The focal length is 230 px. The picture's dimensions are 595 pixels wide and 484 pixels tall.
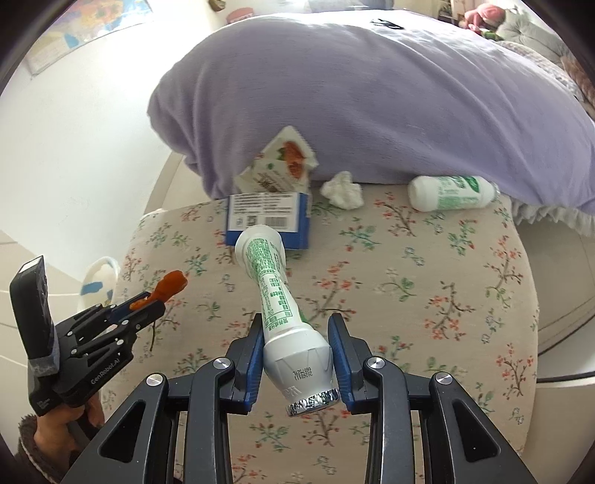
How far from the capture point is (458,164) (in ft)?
0.66

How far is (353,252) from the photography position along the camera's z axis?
22.9 cm

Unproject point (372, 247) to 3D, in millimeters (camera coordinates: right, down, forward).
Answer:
(75, -15, 226)

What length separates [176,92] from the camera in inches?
8.37

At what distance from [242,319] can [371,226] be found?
16.7 centimetres

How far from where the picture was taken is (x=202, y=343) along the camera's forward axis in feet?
0.74

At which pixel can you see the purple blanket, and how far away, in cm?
[372, 93], 17.8 cm

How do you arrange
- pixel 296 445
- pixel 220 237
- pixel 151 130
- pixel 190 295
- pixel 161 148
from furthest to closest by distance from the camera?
pixel 161 148 > pixel 151 130 > pixel 220 237 > pixel 190 295 > pixel 296 445

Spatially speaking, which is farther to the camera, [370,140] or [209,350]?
[209,350]

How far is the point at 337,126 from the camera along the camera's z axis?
19.7 cm

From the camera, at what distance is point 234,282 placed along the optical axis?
0.25 meters

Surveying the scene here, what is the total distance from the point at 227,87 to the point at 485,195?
0.31m

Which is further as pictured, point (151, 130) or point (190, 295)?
point (151, 130)

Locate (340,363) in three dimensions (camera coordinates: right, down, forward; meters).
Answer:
(0.016, 0.039, 0.081)

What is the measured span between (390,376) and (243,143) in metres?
0.26

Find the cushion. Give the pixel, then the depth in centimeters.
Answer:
(409,283), 20.1 centimeters

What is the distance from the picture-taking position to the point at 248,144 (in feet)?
0.76

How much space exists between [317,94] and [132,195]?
2.938 ft

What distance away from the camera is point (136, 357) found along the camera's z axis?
0.24 m
